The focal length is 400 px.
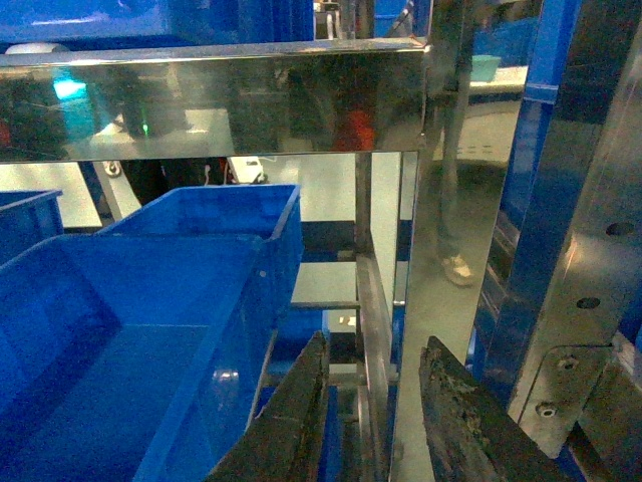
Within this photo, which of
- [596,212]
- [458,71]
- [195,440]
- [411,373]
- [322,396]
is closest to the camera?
[322,396]

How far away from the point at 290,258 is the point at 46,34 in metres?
0.626

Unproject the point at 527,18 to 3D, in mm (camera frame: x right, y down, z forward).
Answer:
(64, -75, 130)

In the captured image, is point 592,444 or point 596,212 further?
point 592,444

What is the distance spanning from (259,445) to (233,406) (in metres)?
0.407

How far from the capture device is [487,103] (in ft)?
0.479

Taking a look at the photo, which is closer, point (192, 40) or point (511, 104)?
point (511, 104)

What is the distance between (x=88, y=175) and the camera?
0.951 metres

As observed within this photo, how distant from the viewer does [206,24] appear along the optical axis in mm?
226

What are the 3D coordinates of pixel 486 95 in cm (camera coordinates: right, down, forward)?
(5.6, -5.5, 14.4)

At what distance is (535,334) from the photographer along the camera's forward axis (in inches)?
9.03

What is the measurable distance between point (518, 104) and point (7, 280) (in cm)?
61.2

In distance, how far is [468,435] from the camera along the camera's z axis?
0.069 meters

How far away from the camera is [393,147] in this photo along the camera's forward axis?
15.6 cm

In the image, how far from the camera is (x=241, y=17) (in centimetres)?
30.0

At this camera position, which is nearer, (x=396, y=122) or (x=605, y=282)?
(x=396, y=122)

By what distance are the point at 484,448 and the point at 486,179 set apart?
125 millimetres

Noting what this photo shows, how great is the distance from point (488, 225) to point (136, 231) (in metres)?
0.746

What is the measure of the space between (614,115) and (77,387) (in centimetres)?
64.4

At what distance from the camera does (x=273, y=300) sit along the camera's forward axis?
65.3cm

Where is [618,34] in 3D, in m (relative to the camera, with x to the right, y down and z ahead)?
(0.116, -0.087, 0.161)

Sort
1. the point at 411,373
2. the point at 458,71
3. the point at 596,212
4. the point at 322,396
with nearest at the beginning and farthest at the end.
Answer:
the point at 322,396 → the point at 458,71 → the point at 596,212 → the point at 411,373

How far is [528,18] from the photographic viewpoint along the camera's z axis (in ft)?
0.428
